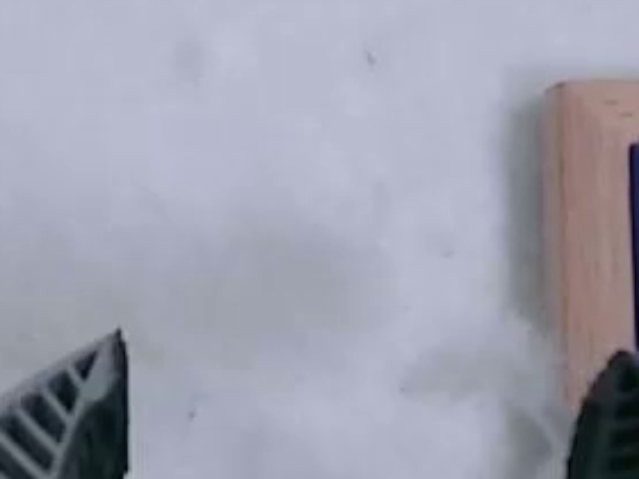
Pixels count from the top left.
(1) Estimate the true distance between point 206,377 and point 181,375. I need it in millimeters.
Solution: About 4 millimeters
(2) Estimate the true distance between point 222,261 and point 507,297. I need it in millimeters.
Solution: About 44 millimeters
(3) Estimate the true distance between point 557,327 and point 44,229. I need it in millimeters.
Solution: About 81 millimeters
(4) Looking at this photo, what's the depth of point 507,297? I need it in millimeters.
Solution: About 163 millimeters
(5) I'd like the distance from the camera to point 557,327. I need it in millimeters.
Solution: About 163 millimeters
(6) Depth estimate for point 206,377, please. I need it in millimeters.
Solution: About 160 millimeters
